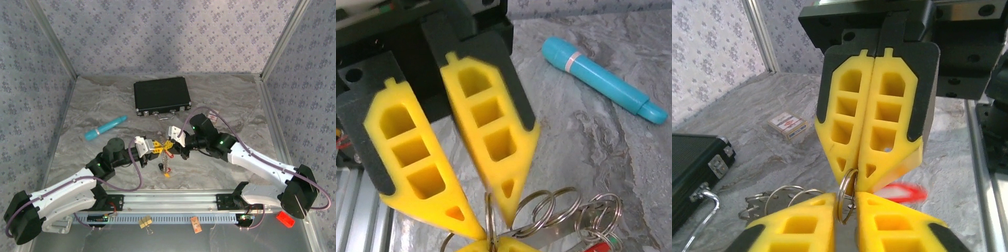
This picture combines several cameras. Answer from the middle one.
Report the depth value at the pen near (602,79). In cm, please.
40.7 centimetres
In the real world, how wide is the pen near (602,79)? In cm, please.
3.3 centimetres
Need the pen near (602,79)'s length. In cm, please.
23.6 centimetres
